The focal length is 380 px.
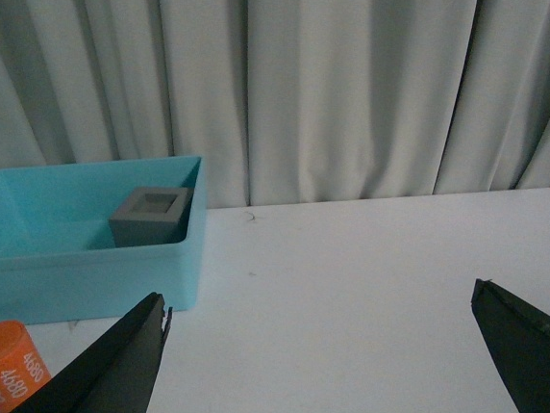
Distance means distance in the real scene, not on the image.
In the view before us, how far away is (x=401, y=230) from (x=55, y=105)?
1.802ft

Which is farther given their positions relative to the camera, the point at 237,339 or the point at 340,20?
the point at 340,20

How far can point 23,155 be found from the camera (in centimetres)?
57.9

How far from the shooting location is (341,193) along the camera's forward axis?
0.667 meters

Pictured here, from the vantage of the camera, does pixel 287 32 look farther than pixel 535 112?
No

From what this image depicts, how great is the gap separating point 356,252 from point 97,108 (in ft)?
1.401

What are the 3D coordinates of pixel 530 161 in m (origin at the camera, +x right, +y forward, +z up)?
(0.447, 0.668, 0.079)

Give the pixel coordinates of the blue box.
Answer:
[81, 264]

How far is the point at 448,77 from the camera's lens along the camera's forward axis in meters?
0.546

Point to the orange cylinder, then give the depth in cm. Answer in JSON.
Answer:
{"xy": [3, 364], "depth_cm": 31.0}

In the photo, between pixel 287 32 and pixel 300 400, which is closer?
pixel 300 400

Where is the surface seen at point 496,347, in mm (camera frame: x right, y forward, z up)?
(54, 92, -34)

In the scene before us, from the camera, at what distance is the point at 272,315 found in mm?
449

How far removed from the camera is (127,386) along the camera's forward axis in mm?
79

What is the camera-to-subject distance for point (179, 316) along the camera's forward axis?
45.0cm

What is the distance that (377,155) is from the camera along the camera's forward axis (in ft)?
2.085

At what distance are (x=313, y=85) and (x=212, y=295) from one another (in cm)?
32.2

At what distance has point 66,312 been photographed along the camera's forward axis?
43.3 cm

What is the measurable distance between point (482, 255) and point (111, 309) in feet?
1.619
